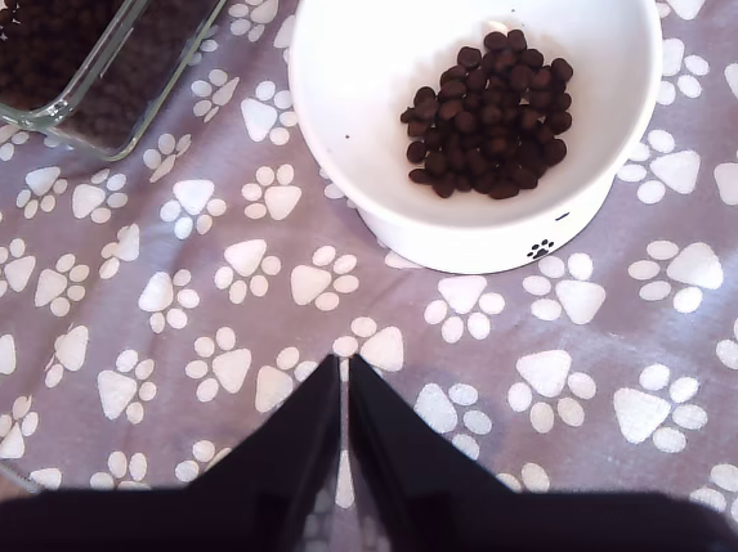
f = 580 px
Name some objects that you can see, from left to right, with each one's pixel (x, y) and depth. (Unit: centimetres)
- brown kibble piece: [416, 151], 23.8 cm
- brown kibble piece: [416, 129], 24.0 cm
- brown kibble piece: [435, 164], 23.2 cm
- brown kibble piece: [444, 185], 23.1 cm
- brown kibble piece: [448, 110], 23.4 cm
- brown kibble piece: [455, 89], 23.6 cm
- brown kibble piece: [457, 72], 24.1 cm
- brown kibble piece: [465, 122], 23.1 cm
- brown kibble piece: [469, 58], 24.1 cm
- brown kibble piece: [496, 40], 23.9 cm
- brown kibble piece: [504, 189], 22.5 cm
- brown kibble piece: [517, 40], 23.7 cm
- brown kibble piece: [532, 58], 23.4 cm
- brown kibble piece: [554, 152], 22.3 cm
- brown kibble piece: [559, 122], 22.7 cm
- brown kibble piece: [562, 70], 22.9 cm

